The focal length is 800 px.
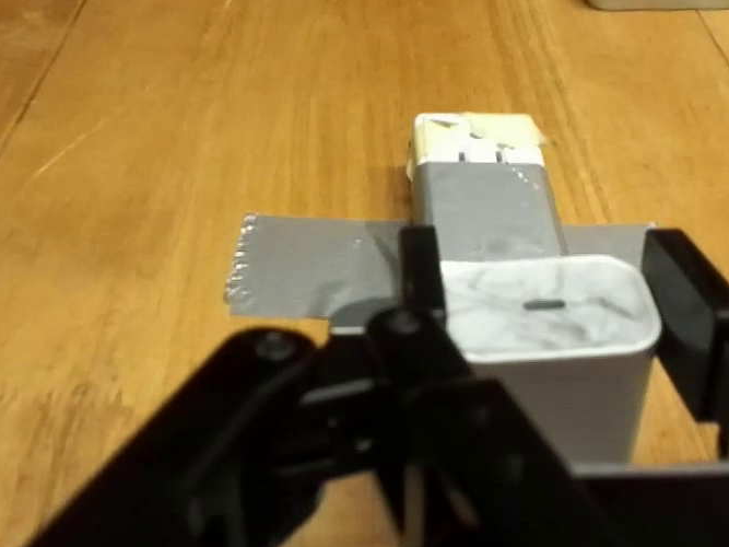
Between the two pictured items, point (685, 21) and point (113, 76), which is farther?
point (685, 21)

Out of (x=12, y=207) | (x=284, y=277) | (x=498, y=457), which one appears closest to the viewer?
(x=498, y=457)

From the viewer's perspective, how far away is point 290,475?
0.387ft

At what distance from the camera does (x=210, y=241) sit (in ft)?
0.925

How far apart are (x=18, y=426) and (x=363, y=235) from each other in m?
0.122

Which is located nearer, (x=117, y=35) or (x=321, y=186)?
(x=321, y=186)

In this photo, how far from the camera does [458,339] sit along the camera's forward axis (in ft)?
0.524

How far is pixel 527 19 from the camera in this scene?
0.398 meters

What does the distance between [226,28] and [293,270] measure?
0.555 feet

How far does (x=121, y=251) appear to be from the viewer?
0.913ft

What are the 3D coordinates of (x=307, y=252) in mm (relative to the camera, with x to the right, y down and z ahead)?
(-19, -7, 278)

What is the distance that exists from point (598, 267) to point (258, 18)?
27.7cm

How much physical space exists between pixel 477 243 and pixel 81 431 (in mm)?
123

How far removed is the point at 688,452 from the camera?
8.70 inches

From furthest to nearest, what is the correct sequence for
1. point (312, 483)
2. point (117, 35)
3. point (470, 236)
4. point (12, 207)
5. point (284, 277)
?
point (117, 35)
point (12, 207)
point (284, 277)
point (470, 236)
point (312, 483)

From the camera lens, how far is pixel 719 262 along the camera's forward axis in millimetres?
276

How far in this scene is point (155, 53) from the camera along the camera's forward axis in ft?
1.211

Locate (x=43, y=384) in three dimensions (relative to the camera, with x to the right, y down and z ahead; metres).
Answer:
(-0.092, 0.032, 0.239)

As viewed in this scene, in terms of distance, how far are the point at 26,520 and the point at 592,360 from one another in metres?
0.146

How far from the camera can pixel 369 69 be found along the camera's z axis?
362 millimetres

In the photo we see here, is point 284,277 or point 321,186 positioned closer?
point 284,277

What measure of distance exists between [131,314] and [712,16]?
0.326m

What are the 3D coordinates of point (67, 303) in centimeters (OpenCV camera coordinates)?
(-9.3, 0.9, 26.1)
